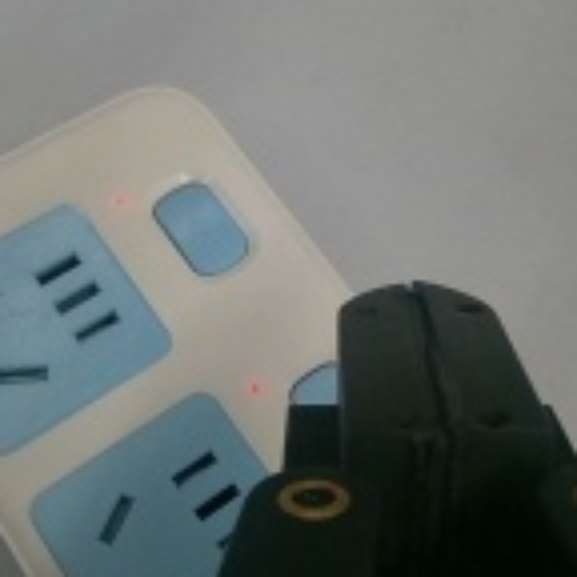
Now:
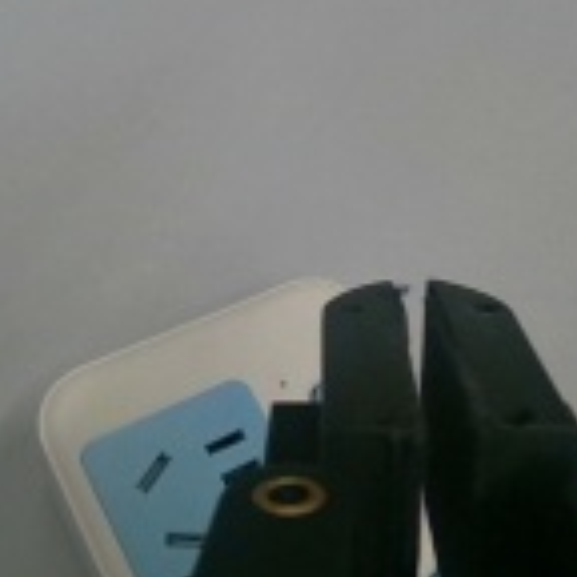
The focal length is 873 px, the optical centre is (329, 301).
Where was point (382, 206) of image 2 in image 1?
[259, 20]
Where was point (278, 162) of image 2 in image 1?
out of view
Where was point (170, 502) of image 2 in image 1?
out of view
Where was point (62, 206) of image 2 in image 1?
out of view
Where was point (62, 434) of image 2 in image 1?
out of view
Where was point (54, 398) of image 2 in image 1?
out of view
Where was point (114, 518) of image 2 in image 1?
out of view
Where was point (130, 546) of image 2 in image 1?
out of view
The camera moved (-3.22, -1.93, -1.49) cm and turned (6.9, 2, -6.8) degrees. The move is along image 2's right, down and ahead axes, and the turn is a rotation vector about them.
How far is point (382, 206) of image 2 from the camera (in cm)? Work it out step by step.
Same point in image 1: (259, 20)
Lens distortion: small
With the camera's turn undone = (259, 20) rotated by (-6.9, -2, 6.8) degrees = (258, 124)
Disparity in x = 258 − 382 = -124 px
Pixels from centre = 258 − 329 = -71 px
Depth = (focal length × move right − pixels from centre × move ahead) / disparity = (873 × (-3.22) − (-71) × (-1.49)) / (-124) = (-2811.06 − 105.79) / (-124) = -2916.85 / (-124) = 23.5 cm
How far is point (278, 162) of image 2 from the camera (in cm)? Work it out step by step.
Same point in image 1: out of view, so can't triangulate
Depth ≈ 23.1 cm
